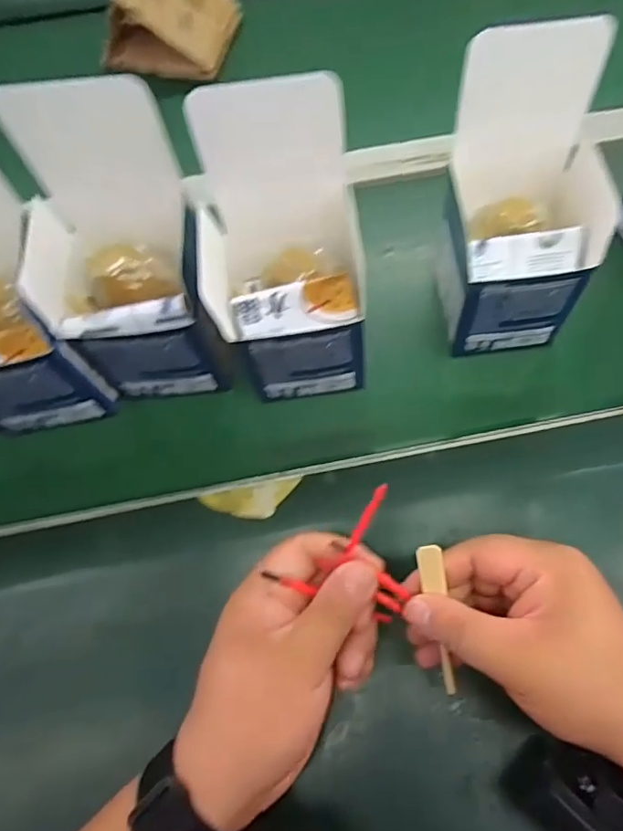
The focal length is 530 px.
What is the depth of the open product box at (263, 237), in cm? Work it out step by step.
Edges: (257, 79), (297, 397)
Physical size ≈ 20.0 cm
Apparent size = sqrt((297 - 257)^2 + (397 - 79)^2) = 321 px
Distance from the camera = focal length * physical size / apparent size = 530 * 20.0 / 321 = 33.0 cm
